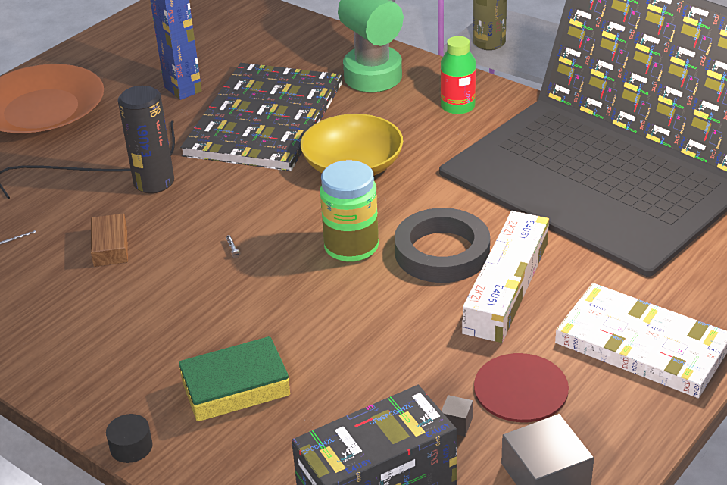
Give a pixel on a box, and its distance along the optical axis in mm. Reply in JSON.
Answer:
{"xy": [505, 276], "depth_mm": 1407}

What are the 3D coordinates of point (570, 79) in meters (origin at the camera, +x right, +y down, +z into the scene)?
(0.279, -0.219, 1.708)

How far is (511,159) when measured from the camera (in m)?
1.64

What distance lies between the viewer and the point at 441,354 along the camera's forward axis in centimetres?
137.2

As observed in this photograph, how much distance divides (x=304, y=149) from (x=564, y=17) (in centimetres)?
39.7

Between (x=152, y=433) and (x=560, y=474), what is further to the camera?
(x=152, y=433)

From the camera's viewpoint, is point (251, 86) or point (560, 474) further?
point (251, 86)

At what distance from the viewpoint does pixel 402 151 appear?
168.2 cm

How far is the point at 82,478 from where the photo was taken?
6.956 feet

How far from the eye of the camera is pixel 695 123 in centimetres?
159.8

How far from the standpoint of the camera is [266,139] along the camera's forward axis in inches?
66.61

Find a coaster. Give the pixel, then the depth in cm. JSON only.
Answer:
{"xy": [521, 387], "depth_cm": 132.2}

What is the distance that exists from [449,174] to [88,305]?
481mm

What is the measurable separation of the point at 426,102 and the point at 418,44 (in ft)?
4.85

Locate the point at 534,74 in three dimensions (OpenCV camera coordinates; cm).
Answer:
(31.6, -31.1, 234.9)

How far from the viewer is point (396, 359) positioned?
1.37 metres

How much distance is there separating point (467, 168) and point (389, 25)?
0.852 feet

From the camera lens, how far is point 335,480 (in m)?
1.14

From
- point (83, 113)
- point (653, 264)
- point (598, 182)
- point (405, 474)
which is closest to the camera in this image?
point (405, 474)
